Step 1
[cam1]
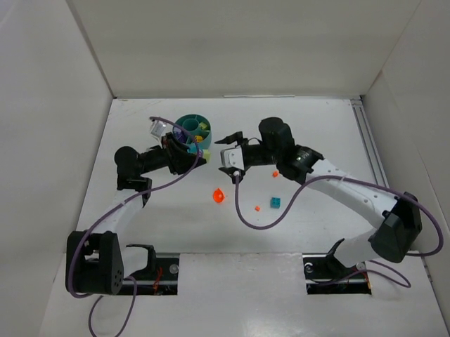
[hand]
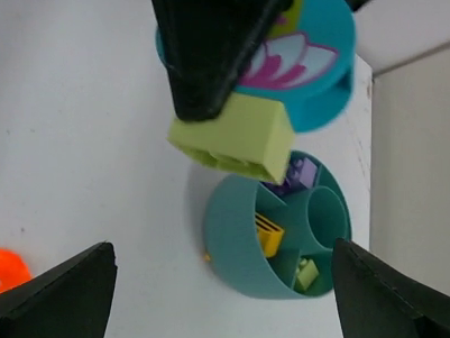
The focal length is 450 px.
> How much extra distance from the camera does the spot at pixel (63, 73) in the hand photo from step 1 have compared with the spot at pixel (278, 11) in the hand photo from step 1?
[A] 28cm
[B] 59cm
A
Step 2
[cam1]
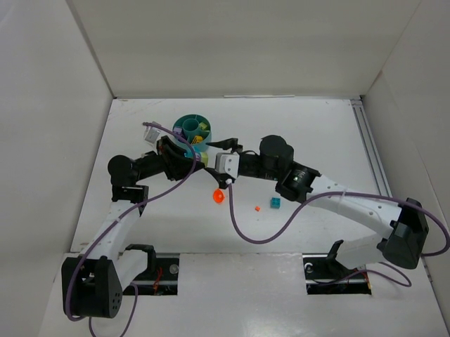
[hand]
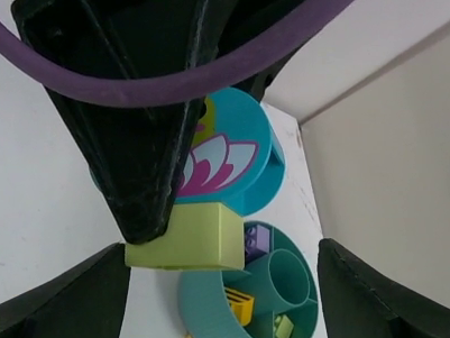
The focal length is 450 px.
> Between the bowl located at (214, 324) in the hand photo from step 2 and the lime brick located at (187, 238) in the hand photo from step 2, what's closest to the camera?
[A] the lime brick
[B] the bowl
A
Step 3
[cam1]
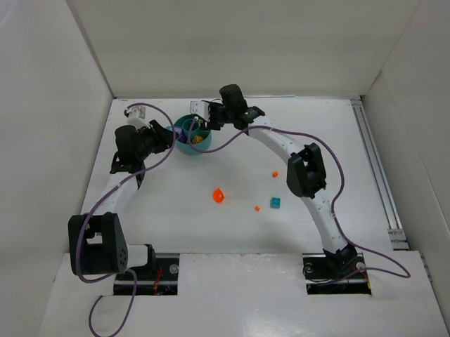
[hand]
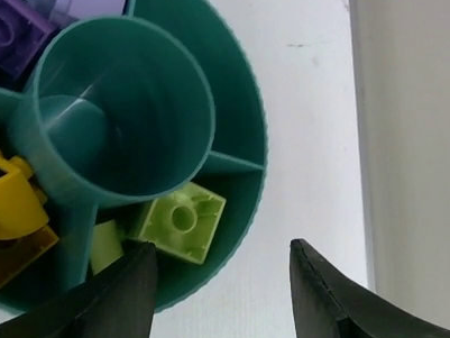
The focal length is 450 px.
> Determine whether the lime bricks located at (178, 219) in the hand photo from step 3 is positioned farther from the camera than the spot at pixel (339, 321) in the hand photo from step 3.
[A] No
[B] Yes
B
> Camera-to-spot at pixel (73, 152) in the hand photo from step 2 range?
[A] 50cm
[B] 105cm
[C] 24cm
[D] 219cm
A
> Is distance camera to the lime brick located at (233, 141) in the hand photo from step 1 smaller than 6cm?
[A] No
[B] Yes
A
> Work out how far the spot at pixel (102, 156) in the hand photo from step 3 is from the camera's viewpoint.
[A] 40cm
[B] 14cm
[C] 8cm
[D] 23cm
D
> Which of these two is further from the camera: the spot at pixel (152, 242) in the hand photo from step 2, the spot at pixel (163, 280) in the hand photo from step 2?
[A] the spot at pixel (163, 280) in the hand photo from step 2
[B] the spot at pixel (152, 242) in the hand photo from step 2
A
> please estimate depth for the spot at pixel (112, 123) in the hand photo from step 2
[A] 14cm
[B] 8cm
A
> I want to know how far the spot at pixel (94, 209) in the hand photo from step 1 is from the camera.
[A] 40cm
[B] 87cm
A
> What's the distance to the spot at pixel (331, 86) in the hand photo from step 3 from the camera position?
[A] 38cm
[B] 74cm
A
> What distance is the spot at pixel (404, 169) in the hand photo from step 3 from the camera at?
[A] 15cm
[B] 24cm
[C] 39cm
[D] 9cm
C
